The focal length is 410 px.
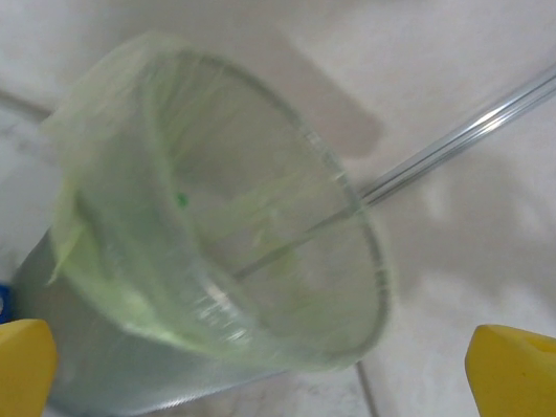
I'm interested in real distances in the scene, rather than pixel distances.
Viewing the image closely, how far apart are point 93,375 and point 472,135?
2.501 feet

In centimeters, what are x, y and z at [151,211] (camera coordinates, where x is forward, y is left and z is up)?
(19.9, 6.3, -0.1)

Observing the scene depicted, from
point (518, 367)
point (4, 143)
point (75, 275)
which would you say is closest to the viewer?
point (518, 367)

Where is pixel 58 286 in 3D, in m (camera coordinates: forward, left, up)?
(0.288, 0.160, -0.057)

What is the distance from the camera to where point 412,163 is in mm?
865

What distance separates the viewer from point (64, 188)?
275mm

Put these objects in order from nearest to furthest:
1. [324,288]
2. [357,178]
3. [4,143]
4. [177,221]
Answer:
[177,221] → [324,288] → [4,143] → [357,178]

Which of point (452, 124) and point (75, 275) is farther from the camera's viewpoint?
point (452, 124)

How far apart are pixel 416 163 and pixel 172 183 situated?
0.741 meters

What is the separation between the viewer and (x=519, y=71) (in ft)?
2.346

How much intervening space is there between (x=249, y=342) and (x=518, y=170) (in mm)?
710

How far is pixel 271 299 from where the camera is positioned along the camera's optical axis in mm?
438

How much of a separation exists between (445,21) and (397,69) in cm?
9.0

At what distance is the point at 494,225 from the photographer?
2.458 ft

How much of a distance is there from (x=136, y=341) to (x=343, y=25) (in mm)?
477

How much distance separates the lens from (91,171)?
0.197 metres

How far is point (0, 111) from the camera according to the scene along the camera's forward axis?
19.20 inches

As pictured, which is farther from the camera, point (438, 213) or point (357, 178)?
point (357, 178)

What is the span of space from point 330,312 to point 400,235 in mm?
546

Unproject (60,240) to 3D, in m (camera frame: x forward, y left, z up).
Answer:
(0.256, 0.140, -0.021)

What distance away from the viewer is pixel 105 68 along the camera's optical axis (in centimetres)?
24.2

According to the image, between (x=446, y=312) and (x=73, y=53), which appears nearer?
(x=73, y=53)

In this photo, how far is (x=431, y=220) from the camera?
0.828m
